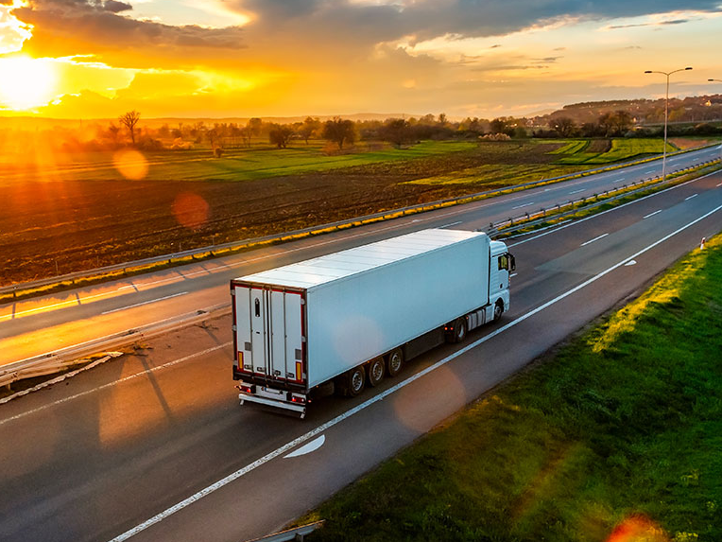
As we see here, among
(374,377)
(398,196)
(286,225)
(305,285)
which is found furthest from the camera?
(398,196)

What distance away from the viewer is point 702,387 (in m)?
22.1

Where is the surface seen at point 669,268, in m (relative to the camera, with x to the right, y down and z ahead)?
(16.17, -0.17, 35.40)

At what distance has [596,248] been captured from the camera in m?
40.9

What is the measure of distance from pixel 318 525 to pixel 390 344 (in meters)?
7.97

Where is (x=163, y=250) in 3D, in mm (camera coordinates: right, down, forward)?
(-14129, -1486, 45893)

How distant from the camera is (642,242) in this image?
42.3 m

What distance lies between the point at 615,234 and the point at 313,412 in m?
33.8

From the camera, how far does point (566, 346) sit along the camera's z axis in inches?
920

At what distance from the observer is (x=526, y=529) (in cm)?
1324

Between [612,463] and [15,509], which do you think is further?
[612,463]

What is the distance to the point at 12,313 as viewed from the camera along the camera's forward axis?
29.2m

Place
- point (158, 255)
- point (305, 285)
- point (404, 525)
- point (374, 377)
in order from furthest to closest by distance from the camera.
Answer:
point (158, 255) → point (374, 377) → point (305, 285) → point (404, 525)

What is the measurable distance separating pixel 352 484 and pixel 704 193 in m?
60.9

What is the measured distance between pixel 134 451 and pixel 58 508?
2544mm

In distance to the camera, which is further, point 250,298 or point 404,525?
point 250,298

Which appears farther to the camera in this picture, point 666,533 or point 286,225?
point 286,225

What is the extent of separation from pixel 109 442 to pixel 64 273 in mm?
25654

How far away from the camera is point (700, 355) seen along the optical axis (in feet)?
80.7

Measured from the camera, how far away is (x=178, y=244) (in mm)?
48341

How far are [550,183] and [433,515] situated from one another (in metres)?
68.1

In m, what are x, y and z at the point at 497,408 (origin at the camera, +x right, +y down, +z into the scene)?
(3.62, 3.66, 17.84)

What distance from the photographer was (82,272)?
118 feet
